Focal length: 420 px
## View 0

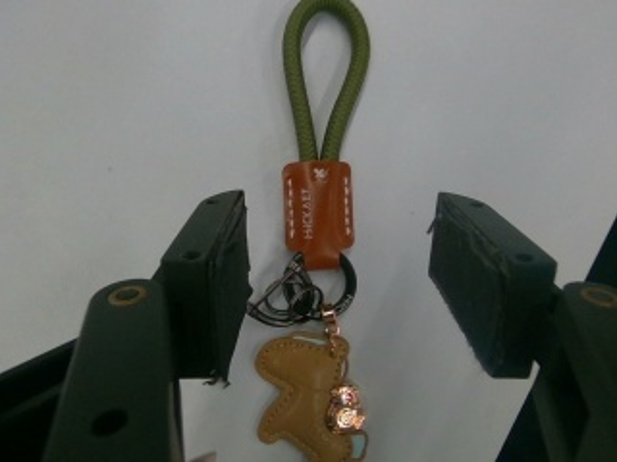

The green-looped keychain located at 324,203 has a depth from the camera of 15.2 centimetres.
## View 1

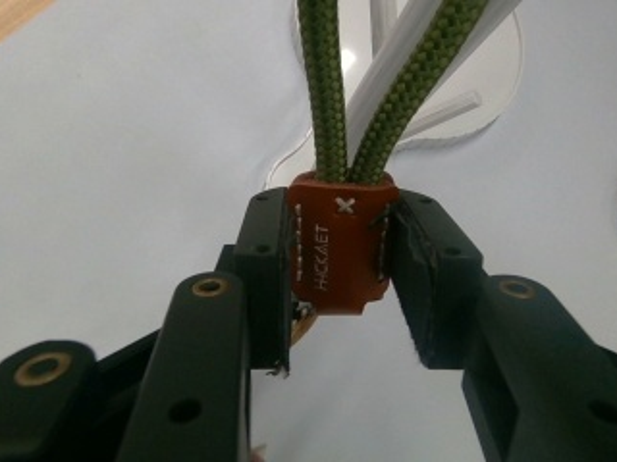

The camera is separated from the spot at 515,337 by 6.3 centimetres.
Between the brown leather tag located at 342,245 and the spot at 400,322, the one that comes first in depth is the brown leather tag located at 342,245.
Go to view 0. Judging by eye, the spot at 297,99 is 15.8 centimetres from the camera.
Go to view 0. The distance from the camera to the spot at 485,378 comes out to 17.2 centimetres.
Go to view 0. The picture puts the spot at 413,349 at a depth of 16.9 centimetres.
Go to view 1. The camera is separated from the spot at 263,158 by 25.8 centimetres.
